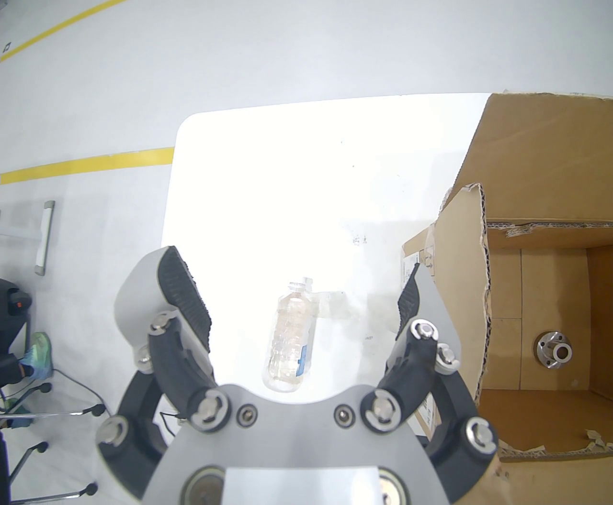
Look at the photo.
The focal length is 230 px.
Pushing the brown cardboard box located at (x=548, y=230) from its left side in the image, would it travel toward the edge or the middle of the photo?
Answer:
the edge
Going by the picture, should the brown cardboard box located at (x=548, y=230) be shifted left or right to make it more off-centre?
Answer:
right
